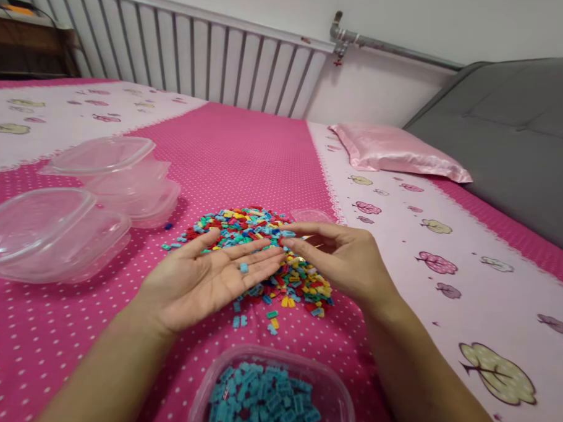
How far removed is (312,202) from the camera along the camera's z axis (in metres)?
0.514

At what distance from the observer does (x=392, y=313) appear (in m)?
0.157

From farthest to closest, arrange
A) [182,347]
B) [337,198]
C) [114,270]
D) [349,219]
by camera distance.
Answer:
[337,198] > [349,219] > [114,270] > [182,347]

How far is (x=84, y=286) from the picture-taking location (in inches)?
8.65

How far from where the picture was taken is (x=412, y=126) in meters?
1.359

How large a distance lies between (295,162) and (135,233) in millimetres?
591

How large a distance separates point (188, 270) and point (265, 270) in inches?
3.28

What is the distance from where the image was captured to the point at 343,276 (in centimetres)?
16.4

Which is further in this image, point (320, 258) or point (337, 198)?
point (337, 198)

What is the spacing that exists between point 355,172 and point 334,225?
673mm

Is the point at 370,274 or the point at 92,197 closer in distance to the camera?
the point at 370,274

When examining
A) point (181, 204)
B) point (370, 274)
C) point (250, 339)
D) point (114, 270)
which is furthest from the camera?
point (181, 204)

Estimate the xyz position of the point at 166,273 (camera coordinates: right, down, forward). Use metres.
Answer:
(-0.097, 0.070, 0.157)

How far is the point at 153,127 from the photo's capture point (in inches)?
27.47

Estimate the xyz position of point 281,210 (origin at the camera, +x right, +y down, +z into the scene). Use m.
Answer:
(0.000, -0.001, 0.441)

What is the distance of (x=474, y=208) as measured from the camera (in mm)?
698

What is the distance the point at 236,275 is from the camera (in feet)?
0.672

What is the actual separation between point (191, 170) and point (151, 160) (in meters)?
0.222

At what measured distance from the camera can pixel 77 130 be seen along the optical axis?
1.695 feet

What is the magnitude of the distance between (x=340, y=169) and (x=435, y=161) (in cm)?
42.8

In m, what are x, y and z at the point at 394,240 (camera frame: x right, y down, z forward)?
(0.258, 0.089, 0.458)

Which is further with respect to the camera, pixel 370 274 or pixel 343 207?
pixel 343 207

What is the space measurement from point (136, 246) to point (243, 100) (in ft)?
5.162
